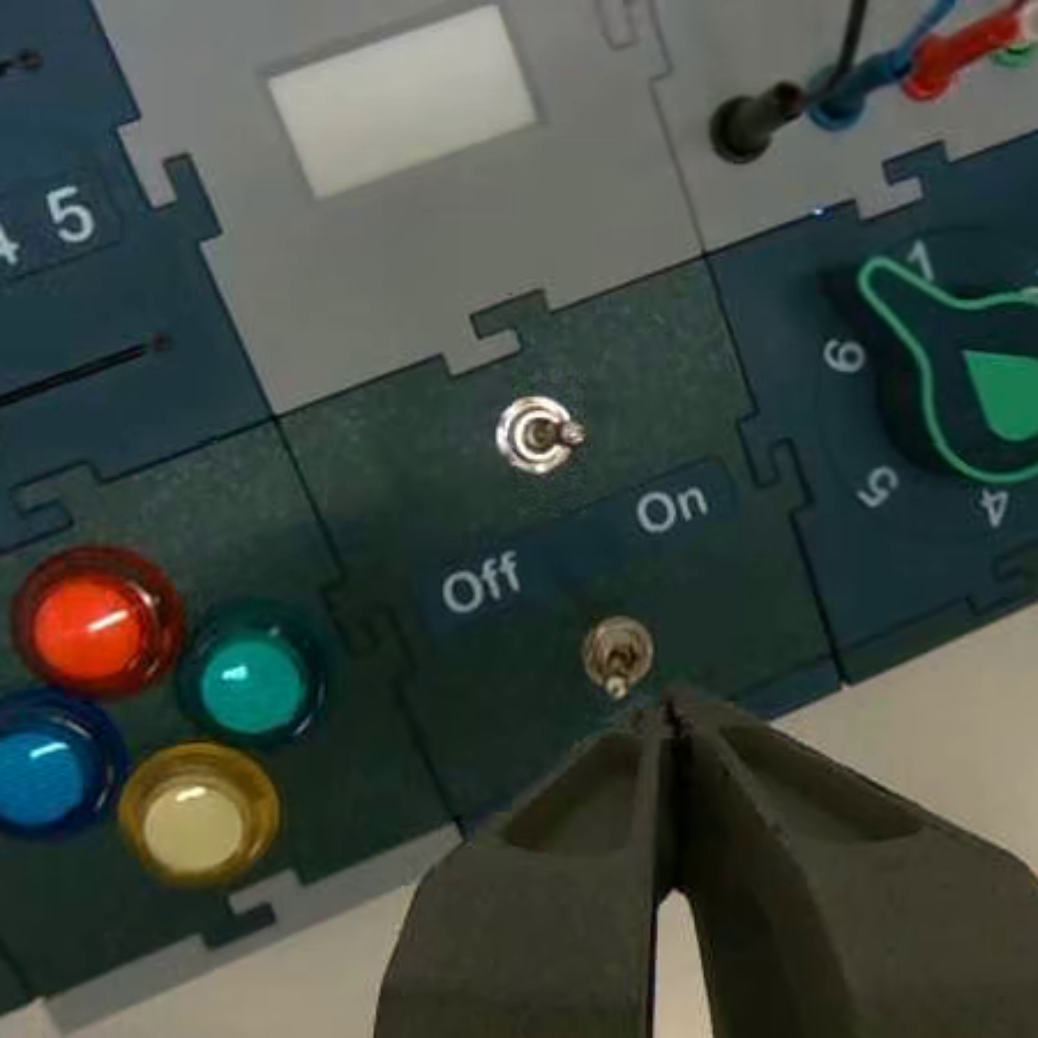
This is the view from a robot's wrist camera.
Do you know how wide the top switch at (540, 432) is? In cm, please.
About 1.8cm.

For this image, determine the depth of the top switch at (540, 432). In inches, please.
About 8.7in.

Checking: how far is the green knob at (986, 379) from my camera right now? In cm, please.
About 21.7cm.

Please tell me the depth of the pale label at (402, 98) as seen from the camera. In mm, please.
About 203mm.

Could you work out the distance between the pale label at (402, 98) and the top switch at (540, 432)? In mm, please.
About 74mm.

